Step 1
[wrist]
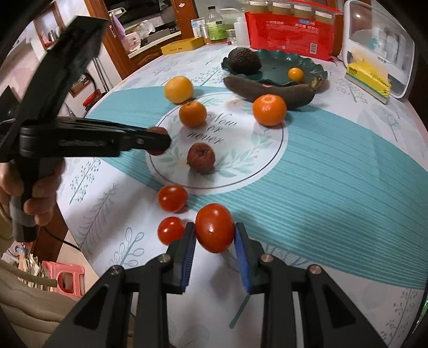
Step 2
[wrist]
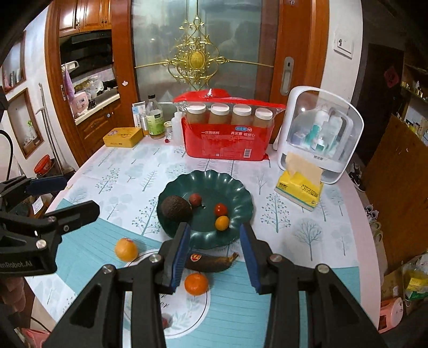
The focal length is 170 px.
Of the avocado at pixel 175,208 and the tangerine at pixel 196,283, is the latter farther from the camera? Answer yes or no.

No

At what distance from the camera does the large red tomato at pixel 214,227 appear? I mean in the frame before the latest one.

11.0 cm

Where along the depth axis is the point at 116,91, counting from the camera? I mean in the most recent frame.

138.3 cm

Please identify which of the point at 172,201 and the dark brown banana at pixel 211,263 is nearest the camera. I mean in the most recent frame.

The dark brown banana at pixel 211,263

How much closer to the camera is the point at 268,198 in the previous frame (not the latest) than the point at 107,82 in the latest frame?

126.2 cm

